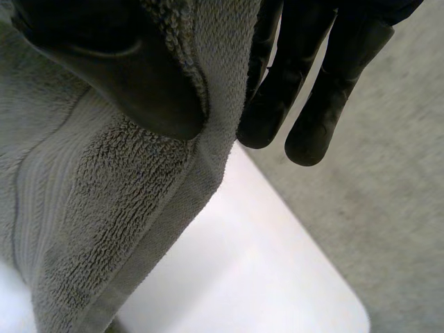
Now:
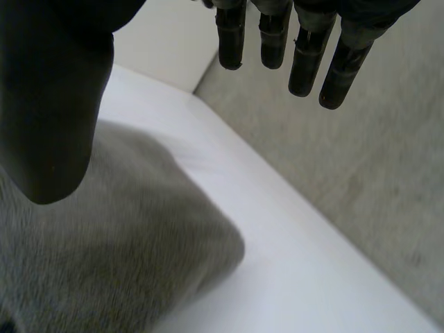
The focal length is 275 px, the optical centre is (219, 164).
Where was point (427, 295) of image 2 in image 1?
[283, 183]
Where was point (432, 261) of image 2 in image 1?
[289, 160]
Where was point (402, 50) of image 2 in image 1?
out of view
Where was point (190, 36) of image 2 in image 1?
out of view
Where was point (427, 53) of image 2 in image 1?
out of view
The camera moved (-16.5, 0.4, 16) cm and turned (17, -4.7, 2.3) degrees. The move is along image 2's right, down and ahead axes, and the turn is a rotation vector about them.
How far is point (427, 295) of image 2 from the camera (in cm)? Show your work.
Same point in image 1: (283, 183)
Lens distortion: small
With the camera's turn undone = (283, 183) rotated by (-17, 4.7, -2.3) degrees = (315, 267)
Disparity in x = 315 − 427 = -112 px
Pixels from centre = 315 − 219 = 96 px
Depth = (focal length × move right − pixels from centre × move ahead) ÷ disparity = (275 × (-16.5) − 96 × 16) ÷ (-112) = (-4537.5 − 1536) ÷ (-112) = -6073.5 ÷ (-112) = 54.2 cm
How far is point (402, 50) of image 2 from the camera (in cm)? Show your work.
Same point in image 1: out of view, so can't triangulate
Estimated depth ≈ 58.9 cm
